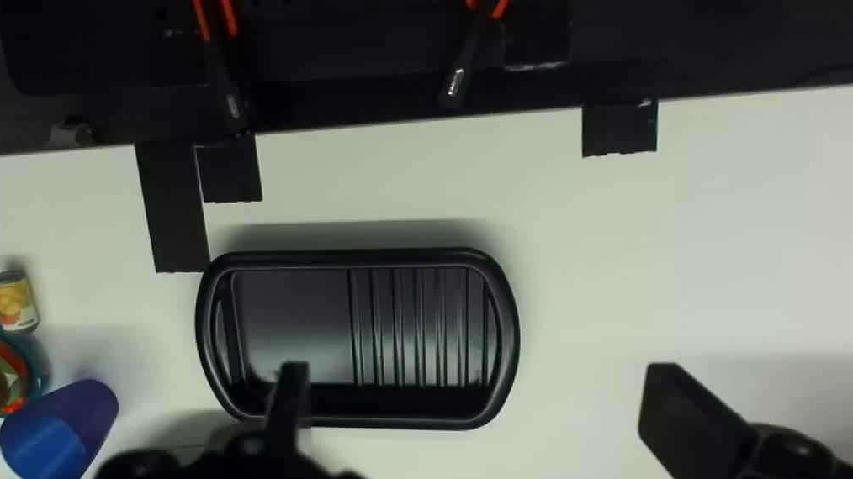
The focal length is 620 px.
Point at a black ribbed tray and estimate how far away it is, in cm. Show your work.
Pixel: (398, 322)
Edge pixels: (197, 339), (518, 339)
Size in pixels = 518 - 197 = 321 px
Actual size: about 26.1 cm
Distance = focal length * actual size / size in pixels = 620 * 26.1 / 321 = 50.4 cm
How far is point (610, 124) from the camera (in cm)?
43.8
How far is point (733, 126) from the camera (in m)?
0.425
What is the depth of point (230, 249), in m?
0.514
